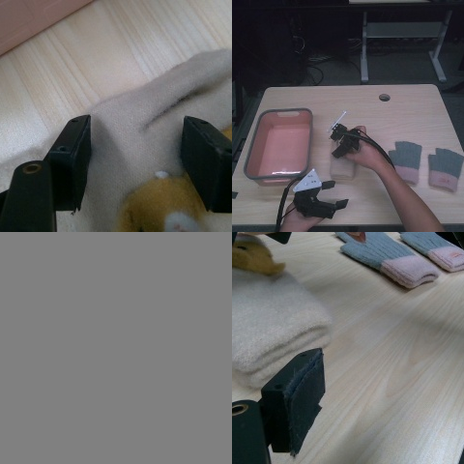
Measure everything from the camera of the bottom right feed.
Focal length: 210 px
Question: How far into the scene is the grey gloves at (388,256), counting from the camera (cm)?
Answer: 28.3 cm

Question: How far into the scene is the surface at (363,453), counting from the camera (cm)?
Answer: 13.4 cm

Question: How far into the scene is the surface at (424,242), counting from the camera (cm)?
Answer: 34.9 cm

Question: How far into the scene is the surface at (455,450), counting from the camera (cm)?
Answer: 14.1 cm

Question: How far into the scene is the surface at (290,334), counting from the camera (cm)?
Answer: 15.2 cm

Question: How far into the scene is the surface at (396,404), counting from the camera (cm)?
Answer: 15.9 cm

